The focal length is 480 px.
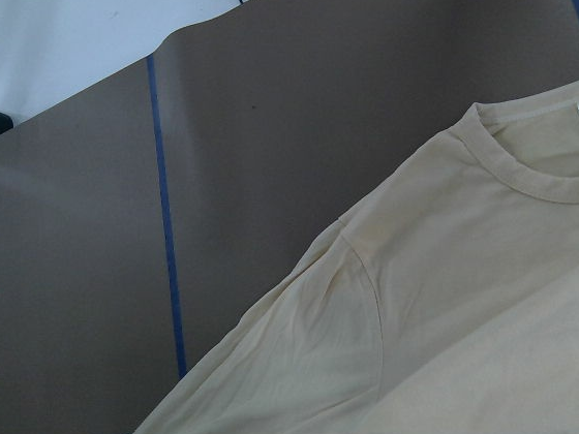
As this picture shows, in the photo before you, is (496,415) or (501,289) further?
(501,289)

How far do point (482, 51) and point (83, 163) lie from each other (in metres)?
0.447

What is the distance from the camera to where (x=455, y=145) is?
35.9cm

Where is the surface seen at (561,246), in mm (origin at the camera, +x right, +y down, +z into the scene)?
(183, 20, 316)

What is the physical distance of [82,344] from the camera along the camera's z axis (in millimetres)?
523

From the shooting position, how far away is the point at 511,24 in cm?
35.7

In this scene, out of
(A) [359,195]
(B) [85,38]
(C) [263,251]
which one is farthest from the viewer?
(B) [85,38]

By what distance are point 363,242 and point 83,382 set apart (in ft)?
1.127

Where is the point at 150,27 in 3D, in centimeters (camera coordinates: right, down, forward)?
(-20.3, -27.8, 70.4)

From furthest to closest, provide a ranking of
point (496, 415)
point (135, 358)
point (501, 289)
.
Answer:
1. point (135, 358)
2. point (501, 289)
3. point (496, 415)

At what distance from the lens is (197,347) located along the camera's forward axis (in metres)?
0.450

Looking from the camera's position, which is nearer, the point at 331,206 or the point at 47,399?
the point at 331,206

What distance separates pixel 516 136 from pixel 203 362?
1.066 feet

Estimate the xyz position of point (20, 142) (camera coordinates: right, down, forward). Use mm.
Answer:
(-353, -98, 636)

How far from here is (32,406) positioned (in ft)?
1.789

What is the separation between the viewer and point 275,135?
0.445 metres

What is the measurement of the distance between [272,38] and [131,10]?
0.375 m

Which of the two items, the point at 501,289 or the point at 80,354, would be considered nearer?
the point at 501,289

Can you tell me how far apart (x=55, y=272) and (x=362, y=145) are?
39.0 centimetres

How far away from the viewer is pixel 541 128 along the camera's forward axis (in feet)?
1.100

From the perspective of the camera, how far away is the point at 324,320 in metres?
0.392

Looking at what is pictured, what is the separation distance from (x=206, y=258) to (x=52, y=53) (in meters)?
0.569

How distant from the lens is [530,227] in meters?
0.327
